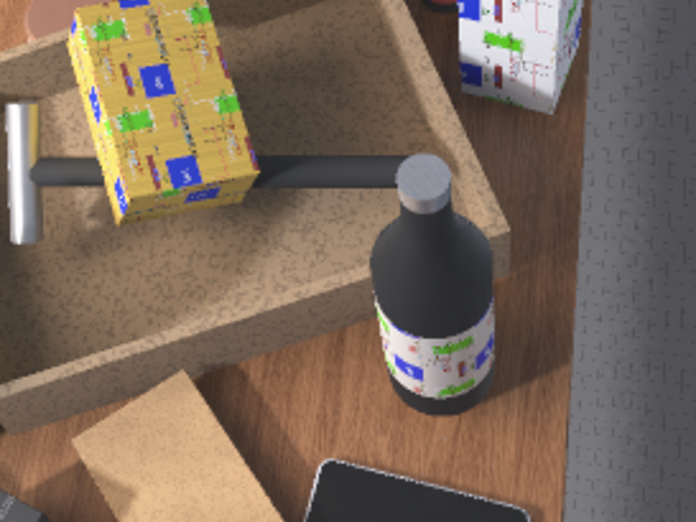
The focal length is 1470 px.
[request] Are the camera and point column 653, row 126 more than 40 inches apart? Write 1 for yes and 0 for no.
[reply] 1
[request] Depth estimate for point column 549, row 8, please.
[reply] 42.6 inches.
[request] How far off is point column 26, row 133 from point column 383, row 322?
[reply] 12.6 inches.
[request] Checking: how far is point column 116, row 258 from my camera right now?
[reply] 46.8 inches.
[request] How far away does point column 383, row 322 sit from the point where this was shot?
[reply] 39.6 inches.
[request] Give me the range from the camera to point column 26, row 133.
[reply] 43.9 inches.
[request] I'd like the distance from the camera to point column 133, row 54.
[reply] 43.2 inches.
